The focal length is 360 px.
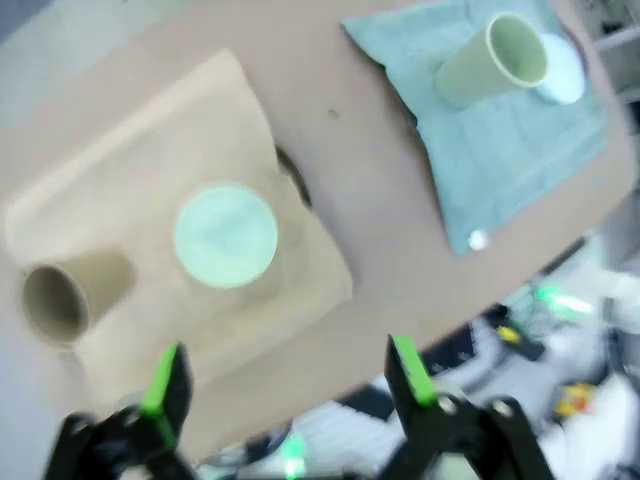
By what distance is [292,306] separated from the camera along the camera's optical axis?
0.455 metres

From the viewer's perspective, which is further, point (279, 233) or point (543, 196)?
point (543, 196)

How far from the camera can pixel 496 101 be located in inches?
18.41

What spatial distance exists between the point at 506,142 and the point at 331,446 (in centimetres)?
65.0

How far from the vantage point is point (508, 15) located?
0.966 ft

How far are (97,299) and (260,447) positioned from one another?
46.5cm

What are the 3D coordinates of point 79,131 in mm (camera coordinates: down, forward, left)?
(-158, 405, 316)

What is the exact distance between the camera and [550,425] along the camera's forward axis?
2.470ft

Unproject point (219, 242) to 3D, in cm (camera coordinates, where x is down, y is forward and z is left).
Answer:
(-0.6, 39.8, 10.4)

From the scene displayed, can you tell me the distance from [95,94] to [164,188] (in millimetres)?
175

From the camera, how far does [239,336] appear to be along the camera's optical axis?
1.501 ft

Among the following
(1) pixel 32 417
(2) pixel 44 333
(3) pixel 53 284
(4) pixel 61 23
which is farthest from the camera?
(1) pixel 32 417

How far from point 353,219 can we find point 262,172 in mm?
133

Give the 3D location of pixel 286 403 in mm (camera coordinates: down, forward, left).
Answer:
(226, 492, 38)

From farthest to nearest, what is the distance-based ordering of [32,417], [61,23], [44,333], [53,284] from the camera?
[32,417], [61,23], [53,284], [44,333]

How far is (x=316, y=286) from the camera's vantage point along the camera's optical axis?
0.454 meters

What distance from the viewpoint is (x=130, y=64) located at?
15.86 inches

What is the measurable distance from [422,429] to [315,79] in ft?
1.454

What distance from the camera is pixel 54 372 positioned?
17.16 inches

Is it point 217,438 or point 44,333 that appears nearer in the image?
point 44,333

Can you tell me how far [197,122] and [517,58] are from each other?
16.13 inches

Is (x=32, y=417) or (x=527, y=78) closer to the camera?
(x=527, y=78)

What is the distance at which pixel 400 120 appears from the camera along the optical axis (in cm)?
46.0
